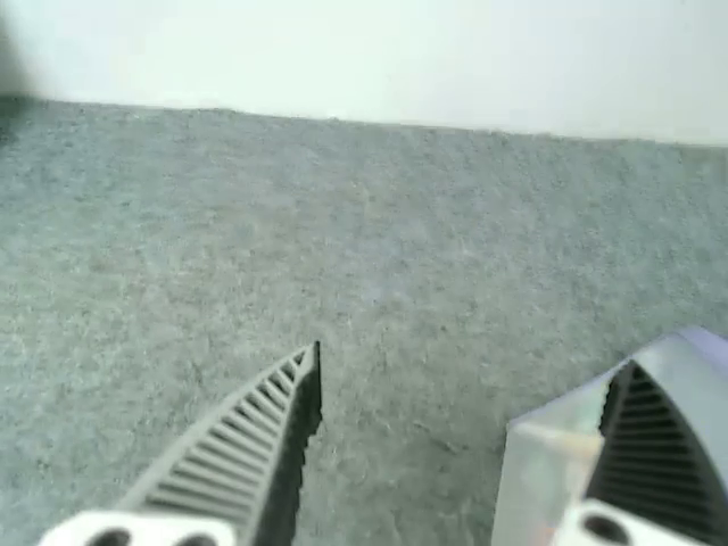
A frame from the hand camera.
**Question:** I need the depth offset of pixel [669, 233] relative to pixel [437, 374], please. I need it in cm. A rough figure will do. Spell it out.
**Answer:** eleven centimetres

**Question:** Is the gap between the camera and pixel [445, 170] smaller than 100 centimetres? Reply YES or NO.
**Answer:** YES

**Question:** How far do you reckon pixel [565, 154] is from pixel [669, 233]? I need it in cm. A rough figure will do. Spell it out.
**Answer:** twelve centimetres

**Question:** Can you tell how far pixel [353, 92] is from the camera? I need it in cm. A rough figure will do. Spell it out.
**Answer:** forty-nine centimetres

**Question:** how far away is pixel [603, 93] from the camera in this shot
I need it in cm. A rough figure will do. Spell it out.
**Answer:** fifty centimetres

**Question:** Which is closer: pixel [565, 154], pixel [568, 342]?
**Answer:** pixel [568, 342]

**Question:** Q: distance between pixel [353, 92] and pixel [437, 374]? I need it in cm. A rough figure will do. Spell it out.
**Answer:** twenty-eight centimetres

